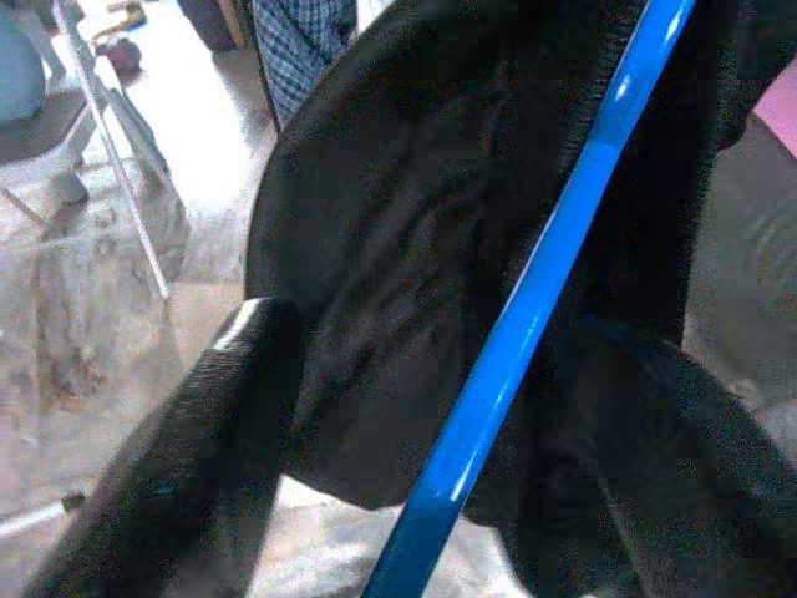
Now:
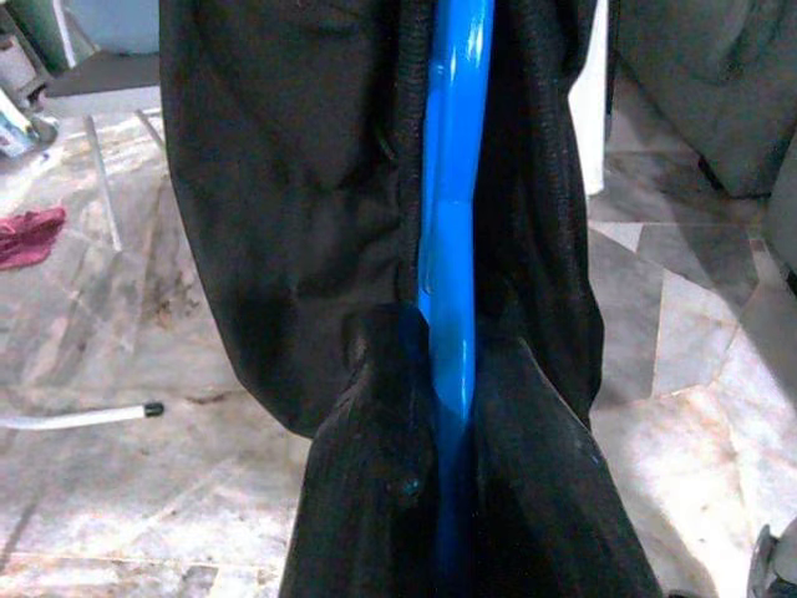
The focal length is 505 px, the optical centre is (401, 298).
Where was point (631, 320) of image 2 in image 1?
hidden
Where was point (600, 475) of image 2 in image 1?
on the gripper
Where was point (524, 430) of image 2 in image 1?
on the gripper
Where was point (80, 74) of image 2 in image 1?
out of view
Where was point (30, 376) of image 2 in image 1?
out of view
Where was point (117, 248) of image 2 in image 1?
[1, 337]
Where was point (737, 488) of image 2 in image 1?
hidden
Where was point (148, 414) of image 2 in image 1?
[68, 508]
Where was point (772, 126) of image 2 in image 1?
hidden
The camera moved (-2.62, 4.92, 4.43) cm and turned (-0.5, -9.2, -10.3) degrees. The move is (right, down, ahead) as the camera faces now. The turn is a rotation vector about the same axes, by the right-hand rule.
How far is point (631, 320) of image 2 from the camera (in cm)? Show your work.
In image 1: hidden, so can't triangulate
Depth by eye ≈ 100.3 cm
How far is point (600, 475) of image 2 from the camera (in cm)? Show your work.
In image 1: it moves with the camera, so can't triangulate
Depth by eye ≈ 6.0 cm
